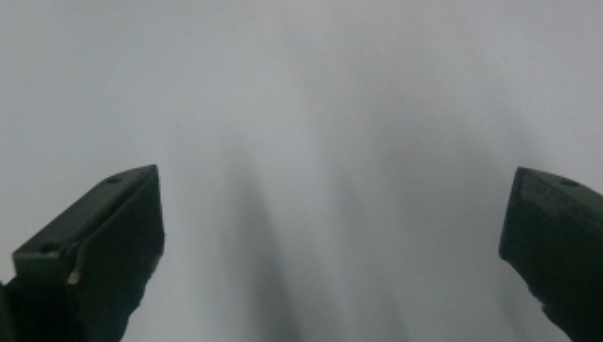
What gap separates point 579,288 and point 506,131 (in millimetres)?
99

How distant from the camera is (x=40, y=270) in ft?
0.195

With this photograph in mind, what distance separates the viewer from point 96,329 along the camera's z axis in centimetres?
6.6

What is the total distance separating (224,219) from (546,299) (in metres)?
0.102

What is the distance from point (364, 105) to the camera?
0.162 metres

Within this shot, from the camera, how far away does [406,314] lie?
0.461 ft

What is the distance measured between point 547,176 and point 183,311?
11.6 centimetres

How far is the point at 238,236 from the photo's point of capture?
14.7 centimetres

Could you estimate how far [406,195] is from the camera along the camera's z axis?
0.500 feet

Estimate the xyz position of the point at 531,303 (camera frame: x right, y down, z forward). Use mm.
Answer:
(80, 46, 143)

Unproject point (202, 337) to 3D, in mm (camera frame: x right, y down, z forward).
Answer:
(-34, 56, 137)

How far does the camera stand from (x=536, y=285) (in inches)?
3.32

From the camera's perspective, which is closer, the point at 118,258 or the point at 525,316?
the point at 118,258

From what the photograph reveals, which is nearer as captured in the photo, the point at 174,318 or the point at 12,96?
the point at 174,318

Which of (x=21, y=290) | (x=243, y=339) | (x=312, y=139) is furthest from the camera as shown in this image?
(x=312, y=139)

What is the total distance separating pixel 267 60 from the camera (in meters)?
0.166

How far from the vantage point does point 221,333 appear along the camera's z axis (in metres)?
0.137

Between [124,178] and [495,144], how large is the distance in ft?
0.444

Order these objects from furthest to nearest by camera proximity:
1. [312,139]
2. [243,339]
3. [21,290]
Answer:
[312,139] > [243,339] > [21,290]

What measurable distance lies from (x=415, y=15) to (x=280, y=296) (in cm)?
12.7

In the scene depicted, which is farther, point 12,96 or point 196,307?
point 12,96

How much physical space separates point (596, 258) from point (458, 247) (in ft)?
0.257

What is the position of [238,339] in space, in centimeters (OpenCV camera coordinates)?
(-2.1, 5.7, 13.7)
